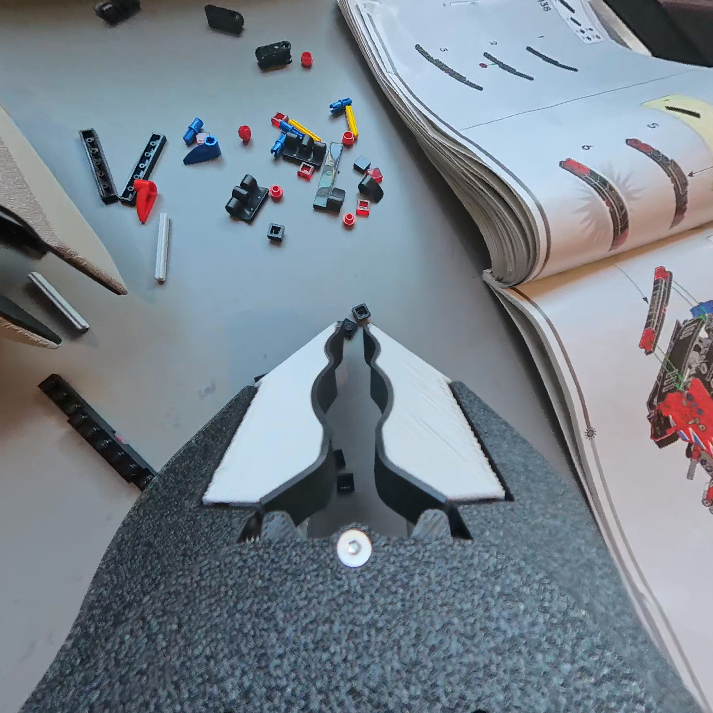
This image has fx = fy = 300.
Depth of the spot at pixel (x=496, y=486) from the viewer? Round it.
It's about 7 cm away.
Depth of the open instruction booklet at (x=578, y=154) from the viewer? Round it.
It's about 14 cm away.
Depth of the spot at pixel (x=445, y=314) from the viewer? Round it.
It's about 17 cm away.
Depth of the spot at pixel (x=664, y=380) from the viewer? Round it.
It's about 15 cm away.
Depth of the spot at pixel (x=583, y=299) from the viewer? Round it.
It's about 15 cm away.
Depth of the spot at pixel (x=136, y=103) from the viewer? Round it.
It's about 18 cm away.
